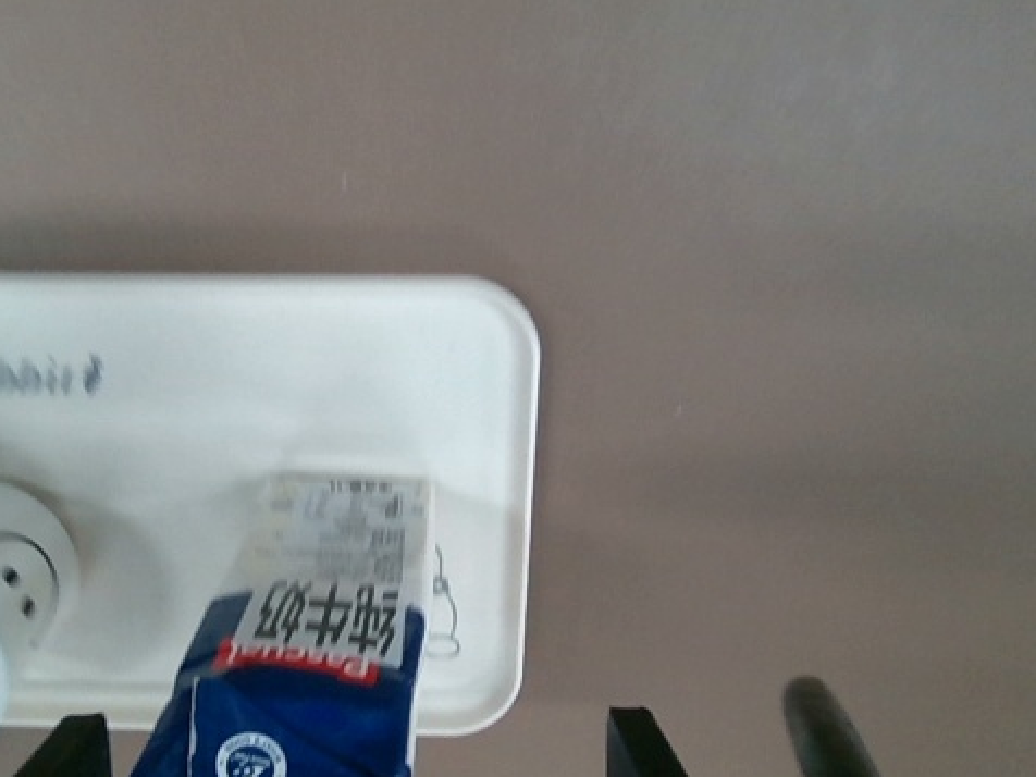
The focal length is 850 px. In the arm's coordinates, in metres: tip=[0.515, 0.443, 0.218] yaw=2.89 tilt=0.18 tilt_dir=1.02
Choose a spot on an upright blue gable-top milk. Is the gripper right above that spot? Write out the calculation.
Upright blue gable-top milk: at (297, 728)
Going straight down, the gripper lands at: (409, 413)
Gap right in the picture ≈ -0.021 m
Gap up in the picture ≈ -0.031 m
Picture right, in the arm's axes = (cos(yaw), sin(yaw)) = (cos(2.89), sin(2.89)) = (-0.969, 0.249)
Picture up, in the arm's axes = (-sin(yaw), cos(yaw)) = (-0.249, -0.969)
Move = gap right × picture right + gap up × picture up = -0.021 × (-0.969, 0.249) + (-0.031) × (-0.249, -0.969) = (0.028, 0.025) m
New position = tip + move = (0.515, 0.443) + (0.028, 0.025) = (0.543, 0.468) m
Length of the move = √(0.028² + 0.025²) = 0.038 m
Lined up (within 0.02 m)? 0.038 ≥ 0.02, so no
